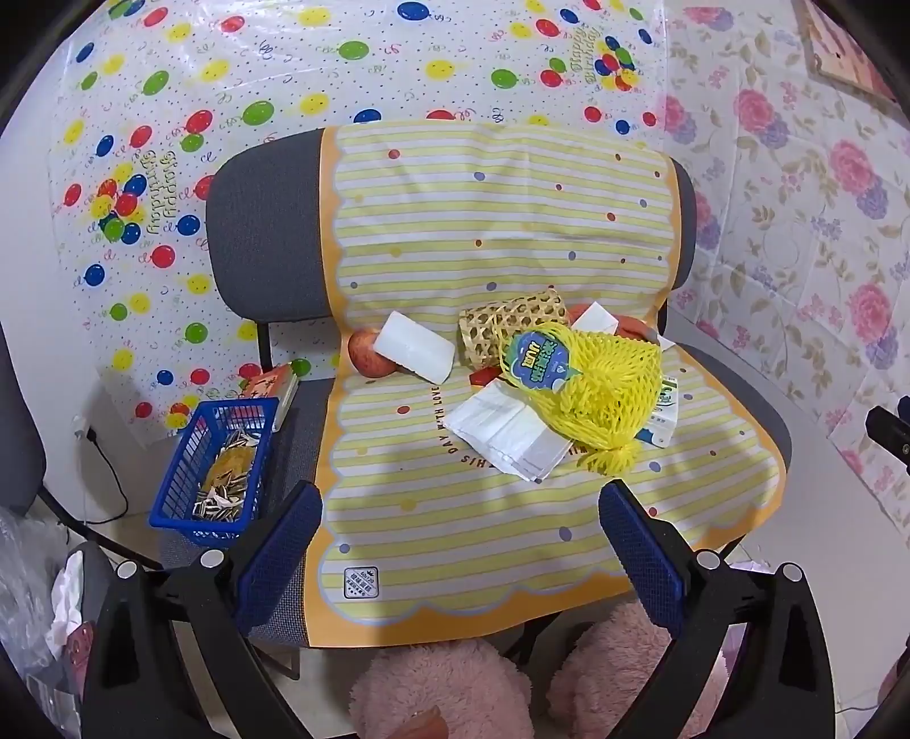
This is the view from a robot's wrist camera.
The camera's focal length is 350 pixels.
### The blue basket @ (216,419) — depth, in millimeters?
The depth is 336 mm.

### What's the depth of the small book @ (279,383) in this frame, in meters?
Depth: 0.42 m.

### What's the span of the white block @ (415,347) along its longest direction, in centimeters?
Roughly 10 cm.

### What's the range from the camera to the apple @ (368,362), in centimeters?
Roughly 46 cm from the viewpoint.

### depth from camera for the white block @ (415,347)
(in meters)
The white block @ (415,347) sits about 0.43 m away.

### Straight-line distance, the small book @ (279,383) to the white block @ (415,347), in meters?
Straight line: 0.19 m.

